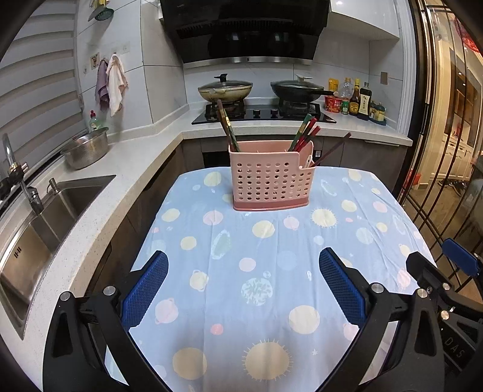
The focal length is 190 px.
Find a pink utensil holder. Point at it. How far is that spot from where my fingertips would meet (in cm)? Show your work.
Where the fingertips would meet: at (241, 244), depth: about 13.1 cm
Pink utensil holder: at (269, 178), depth: about 38.0 cm
Ahead = object depth - fingertip depth = 38.0 - 13.1 = 24.9 cm
Right of the fingertips: about 5.6 cm
Down from the fingertips: about -6.9 cm
Total distance = sqrt(ahead^2 + right^2 + down^2) = sqrt(24.9^2 + 5.6^2 + (-6.9)^2) = 26.4 cm
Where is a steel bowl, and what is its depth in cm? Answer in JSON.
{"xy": [87, 149], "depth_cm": 57.5}
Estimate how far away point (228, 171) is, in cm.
53.7
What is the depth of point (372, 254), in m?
0.300
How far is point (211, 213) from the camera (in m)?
0.425
